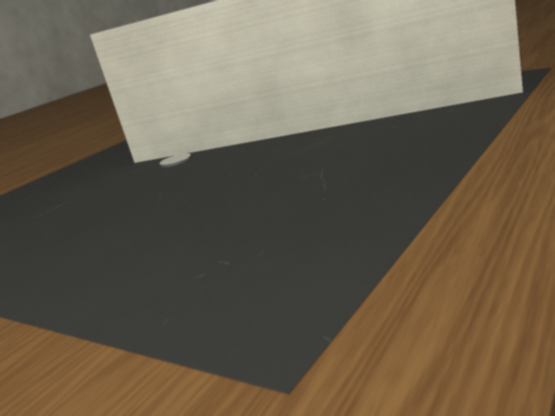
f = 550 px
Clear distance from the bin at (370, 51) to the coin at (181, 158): 0.7 cm
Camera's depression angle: 20 degrees
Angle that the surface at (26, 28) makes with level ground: 90 degrees
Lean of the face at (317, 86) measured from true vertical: 0 degrees
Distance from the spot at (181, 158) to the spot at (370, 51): 13.7 cm
